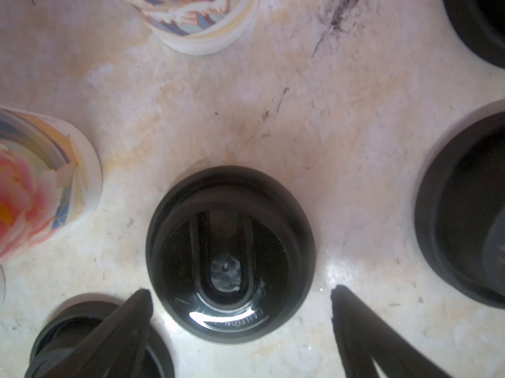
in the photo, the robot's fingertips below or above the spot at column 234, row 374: above
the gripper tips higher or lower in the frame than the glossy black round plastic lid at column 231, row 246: lower
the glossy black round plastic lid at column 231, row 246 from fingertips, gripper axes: left 0.4 centimeters, then up 1.7 centimeters, then forward 1.8 centimeters
